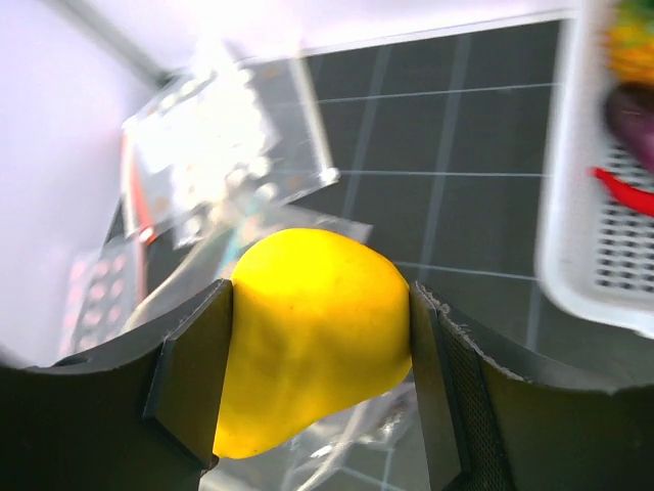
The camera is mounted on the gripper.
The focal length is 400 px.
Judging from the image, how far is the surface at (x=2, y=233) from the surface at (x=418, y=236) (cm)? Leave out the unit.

59.7

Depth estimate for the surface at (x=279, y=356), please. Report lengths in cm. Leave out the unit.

12.8

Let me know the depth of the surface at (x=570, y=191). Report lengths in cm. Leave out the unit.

28.9

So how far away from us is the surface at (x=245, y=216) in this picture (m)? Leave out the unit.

0.545

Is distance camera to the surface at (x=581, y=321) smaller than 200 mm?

No

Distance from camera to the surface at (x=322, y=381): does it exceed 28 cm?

No

